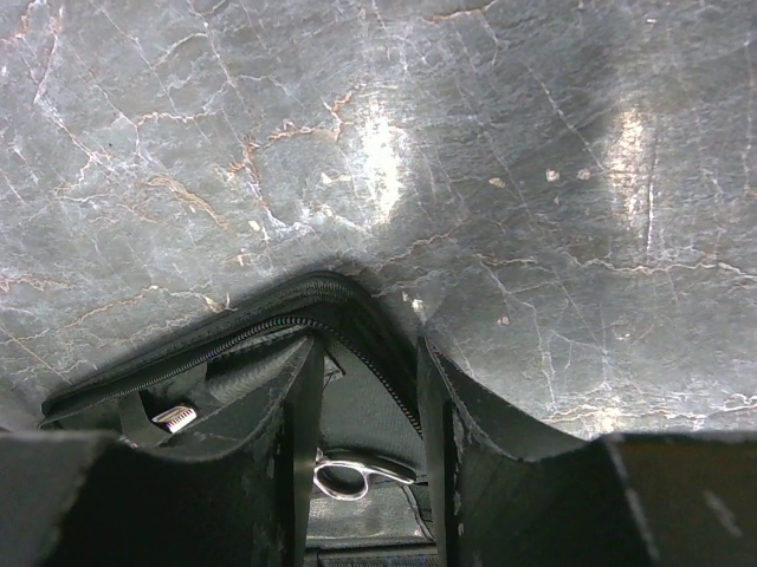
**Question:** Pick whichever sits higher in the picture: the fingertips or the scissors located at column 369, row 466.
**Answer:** The fingertips

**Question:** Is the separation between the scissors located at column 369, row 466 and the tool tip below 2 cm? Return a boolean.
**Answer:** False

